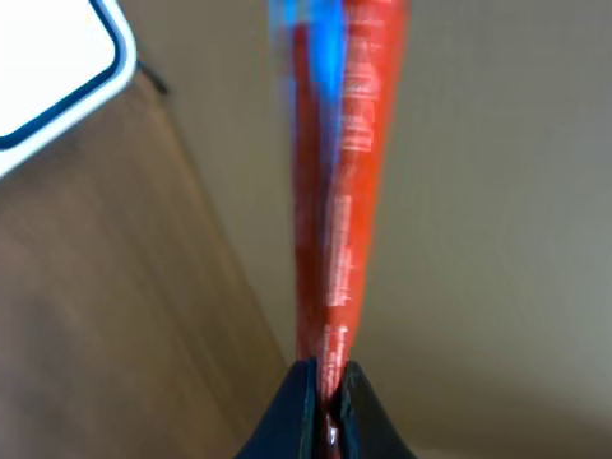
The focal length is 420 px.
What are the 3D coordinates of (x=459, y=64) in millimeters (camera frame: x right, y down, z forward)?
(100, -107, 262)

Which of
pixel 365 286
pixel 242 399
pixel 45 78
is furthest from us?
pixel 242 399

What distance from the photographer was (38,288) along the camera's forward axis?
0.896 feet

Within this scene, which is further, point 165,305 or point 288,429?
point 165,305

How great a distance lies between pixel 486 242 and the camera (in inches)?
14.11

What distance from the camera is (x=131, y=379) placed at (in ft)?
1.17

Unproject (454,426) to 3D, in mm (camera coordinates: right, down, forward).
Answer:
(231, 305, 627)

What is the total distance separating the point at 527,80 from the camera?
255mm

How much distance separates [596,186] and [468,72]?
0.421 ft

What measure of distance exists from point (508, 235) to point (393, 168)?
0.11m

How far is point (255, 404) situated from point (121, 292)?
316mm

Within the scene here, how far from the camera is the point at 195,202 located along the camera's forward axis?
1.369 feet

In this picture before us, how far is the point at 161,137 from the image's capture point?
0.37m

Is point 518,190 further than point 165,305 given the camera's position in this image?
No

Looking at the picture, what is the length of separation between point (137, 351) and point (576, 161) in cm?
37.5

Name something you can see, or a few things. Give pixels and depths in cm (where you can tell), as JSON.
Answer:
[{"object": "red packet", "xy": [337, 190]}, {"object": "scanner", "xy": [12, 89], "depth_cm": 17.8}]

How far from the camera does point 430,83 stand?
27.8 cm

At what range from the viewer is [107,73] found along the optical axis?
20.7cm
